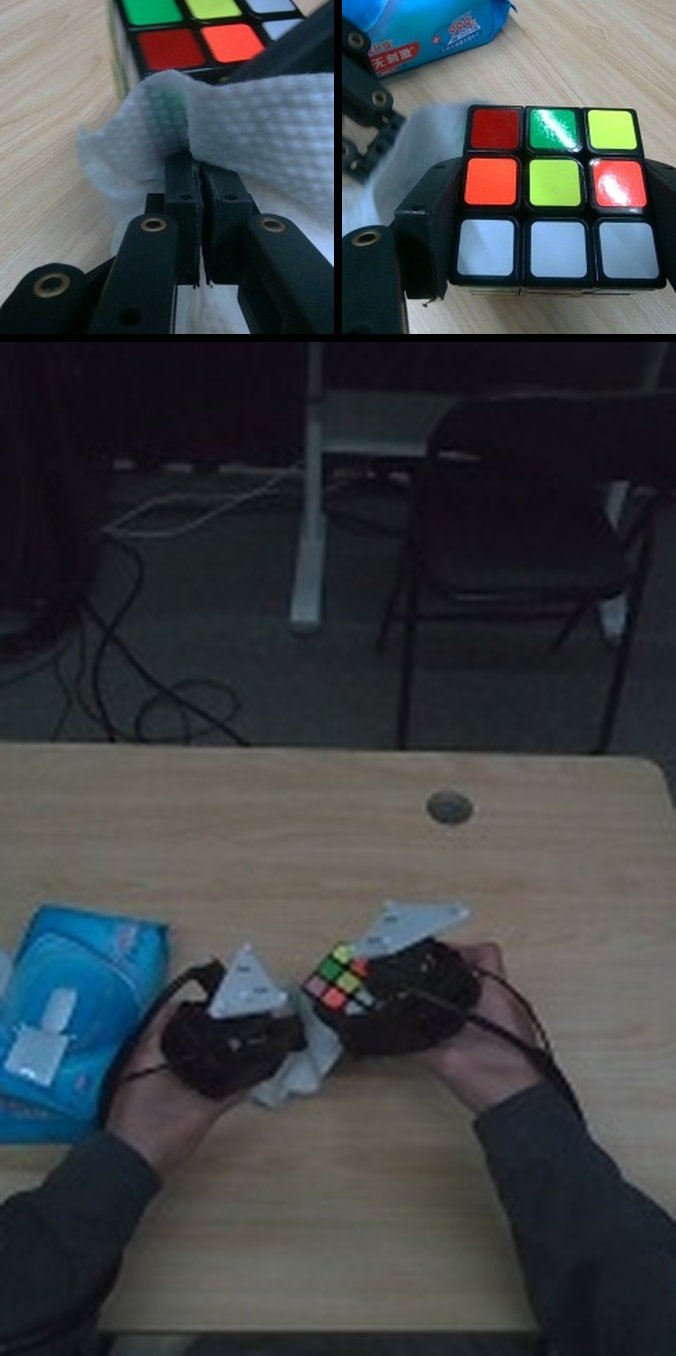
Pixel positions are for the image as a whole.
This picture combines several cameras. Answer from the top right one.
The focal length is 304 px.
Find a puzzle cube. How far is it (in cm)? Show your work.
Pixel: (556, 194)
Endpoints: (459, 200), (651, 200)
Size in pixels = 651 - 459 = 192 px
True size ≈ 4.9 cm
Distance from the camera = focal length × true size / size in pixels = 304 × 4.9 / 192 = 7.8 cm
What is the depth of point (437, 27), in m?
0.218
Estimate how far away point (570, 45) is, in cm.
26.9
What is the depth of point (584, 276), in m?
0.069
